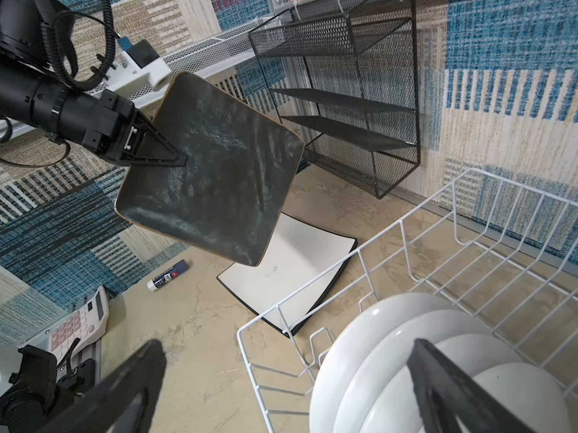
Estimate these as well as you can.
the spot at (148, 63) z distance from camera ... 12.4 inches
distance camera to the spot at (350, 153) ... 26.6 inches
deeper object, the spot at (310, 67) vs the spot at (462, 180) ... the spot at (310, 67)
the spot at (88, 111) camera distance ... 10.9 inches
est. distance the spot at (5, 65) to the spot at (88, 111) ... 3.0 inches
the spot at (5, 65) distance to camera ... 9.9 inches
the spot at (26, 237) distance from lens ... 22.2 inches
